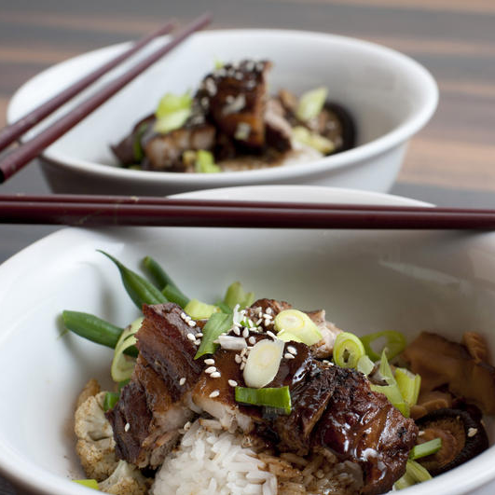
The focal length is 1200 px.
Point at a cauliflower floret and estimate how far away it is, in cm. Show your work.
Location: (94, 436)
Edges: (88, 383), (101, 479)
Apparent span = √((101 − 88)² + (479 − 383)²) = 97 px
Actual span ≈ 2.6 cm
Distance = focal length × actual span / apparent span = 1200 × 2.6 / 97 = 32.2 cm
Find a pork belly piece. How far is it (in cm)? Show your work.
Location: (171, 389)
Edges: (140, 467), (196, 323)
Apparent span = √((196 − 140)² + (467 − 323)²) = 155 px
Actual span ≈ 3.9 cm
Distance = focal length × actual span / apparent span = 1200 × 3.9 / 155 = 30.2 cm
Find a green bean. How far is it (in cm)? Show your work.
Location: (94, 329)
Edges: (61, 313), (138, 350)
Apparent span = √((138 − 61)² + (350 − 313)²) = 85 px
Actual span ≈ 2.4 cm
Distance = focal length × actual span / apparent span = 1200 × 2.4 / 85 = 33.9 cm
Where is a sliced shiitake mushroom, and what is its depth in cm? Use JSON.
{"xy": [454, 371], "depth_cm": 33.3}
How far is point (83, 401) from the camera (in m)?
0.330
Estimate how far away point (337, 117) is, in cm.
50.7
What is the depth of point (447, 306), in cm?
34.9
